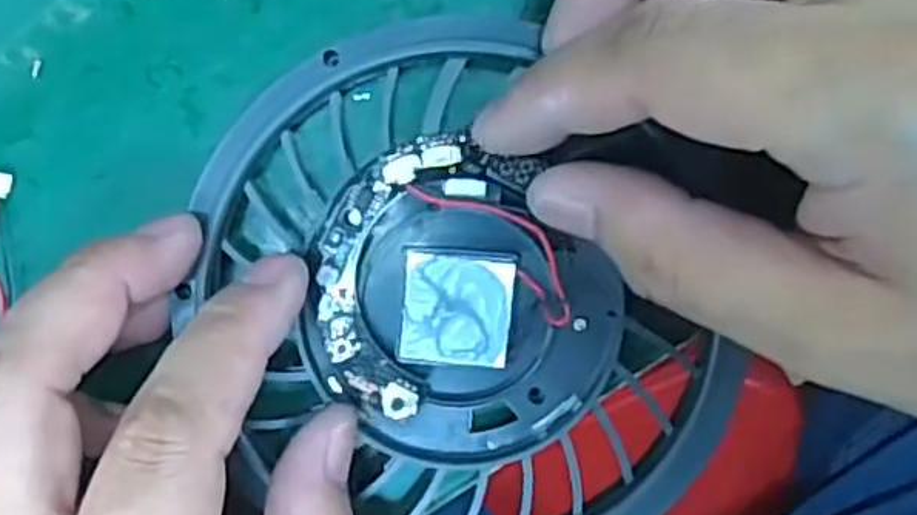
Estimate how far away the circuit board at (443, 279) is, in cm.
21.9
